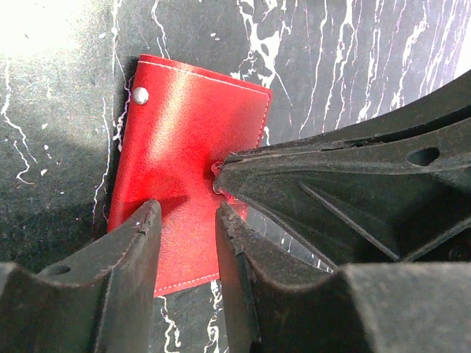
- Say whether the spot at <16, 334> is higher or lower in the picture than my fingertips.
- Lower
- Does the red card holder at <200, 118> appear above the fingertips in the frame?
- Yes
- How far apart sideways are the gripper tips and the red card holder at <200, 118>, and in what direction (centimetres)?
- Right by 0.7 centimetres
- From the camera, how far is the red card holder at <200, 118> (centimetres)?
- Roughly 15.1 centimetres
